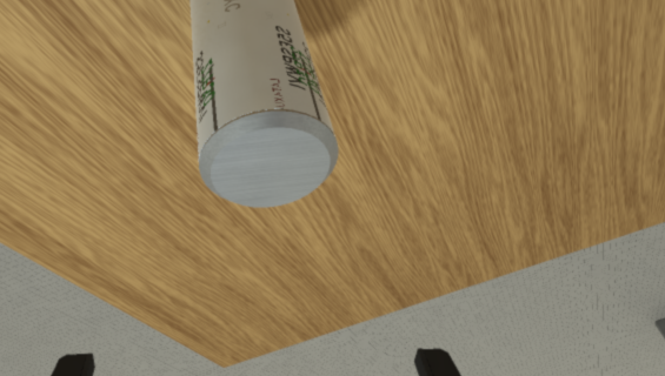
How much is the distance from the spot at pixel <194, 240> to the can at <254, 82> in centimeters? Reply in plain English.
Answer:
29.3cm or so.
what is distance of the spot at pixel <178, 234> to the camera
In centimeters, please. Reply in plain English.
Answer:
That's 43.9cm.
Find the distance between the spot at pixel <526, 138> and the spot at pixel <657, 148>. In centimeters, please. Reply in plain English.
Answer:
Somewhere around 13.3cm.
